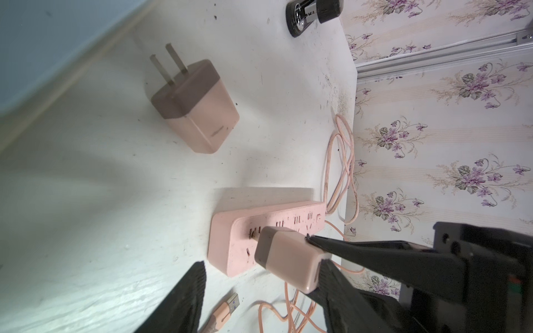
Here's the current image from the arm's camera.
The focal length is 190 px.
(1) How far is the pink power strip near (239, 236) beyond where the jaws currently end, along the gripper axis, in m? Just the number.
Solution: 0.048
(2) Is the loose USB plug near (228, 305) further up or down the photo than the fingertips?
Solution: down
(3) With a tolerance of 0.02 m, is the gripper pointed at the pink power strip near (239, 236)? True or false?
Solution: false
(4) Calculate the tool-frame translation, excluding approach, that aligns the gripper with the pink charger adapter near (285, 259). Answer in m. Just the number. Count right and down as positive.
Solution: (0.015, 0.023)
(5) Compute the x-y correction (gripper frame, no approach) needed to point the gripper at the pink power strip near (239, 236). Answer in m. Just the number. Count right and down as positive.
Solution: (-0.019, 0.028)
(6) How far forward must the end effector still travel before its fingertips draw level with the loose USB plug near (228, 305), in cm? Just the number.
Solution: 3.8
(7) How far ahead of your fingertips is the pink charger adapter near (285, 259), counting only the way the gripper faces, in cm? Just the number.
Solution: 2.3
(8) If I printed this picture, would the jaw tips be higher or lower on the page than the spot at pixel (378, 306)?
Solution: higher
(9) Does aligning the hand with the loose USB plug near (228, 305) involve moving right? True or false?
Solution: false
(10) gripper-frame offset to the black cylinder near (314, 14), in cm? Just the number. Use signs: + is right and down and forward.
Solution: (6.3, -13.8, 22.0)
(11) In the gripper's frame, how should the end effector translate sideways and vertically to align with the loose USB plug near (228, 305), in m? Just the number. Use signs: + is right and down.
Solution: (-0.033, 0.102)
